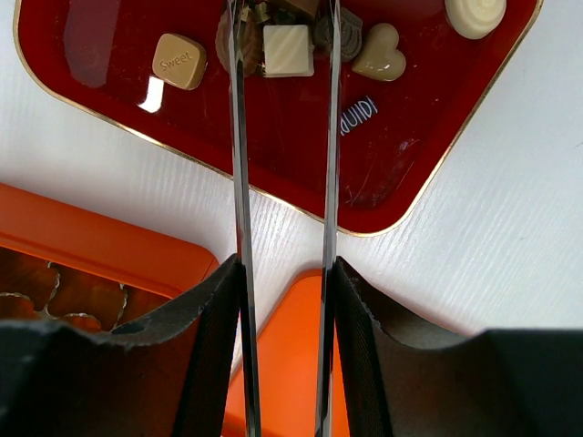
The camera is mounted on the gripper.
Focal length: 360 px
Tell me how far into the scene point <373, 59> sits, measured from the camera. It's roughly 188 mm from the lens.
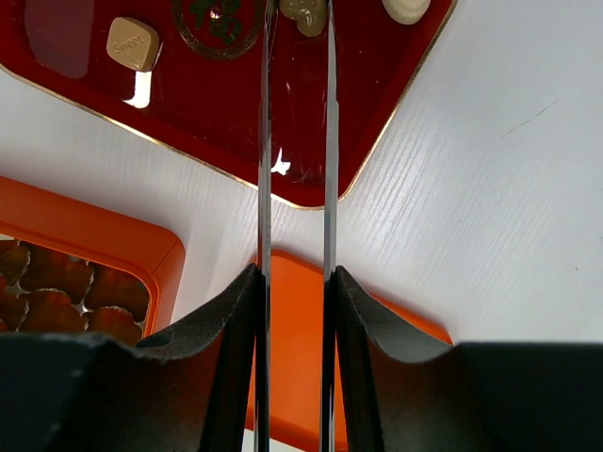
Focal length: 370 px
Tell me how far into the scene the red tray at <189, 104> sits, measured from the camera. It's roughly 236 mm from the lens.
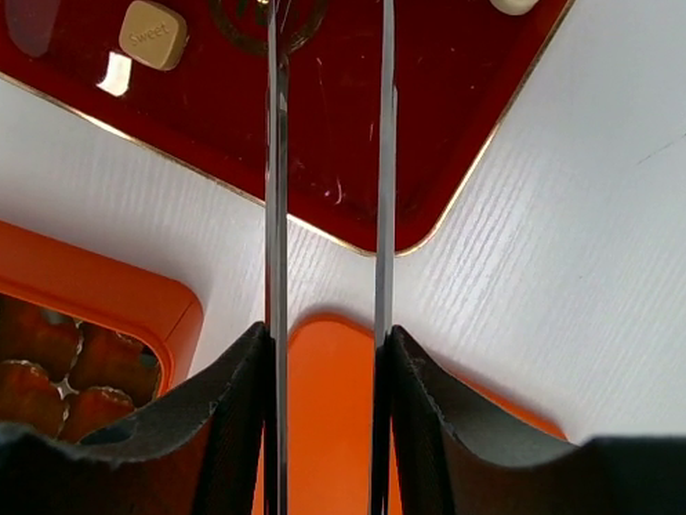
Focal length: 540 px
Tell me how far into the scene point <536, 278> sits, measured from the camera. It's roughly 286 mm from the lens.
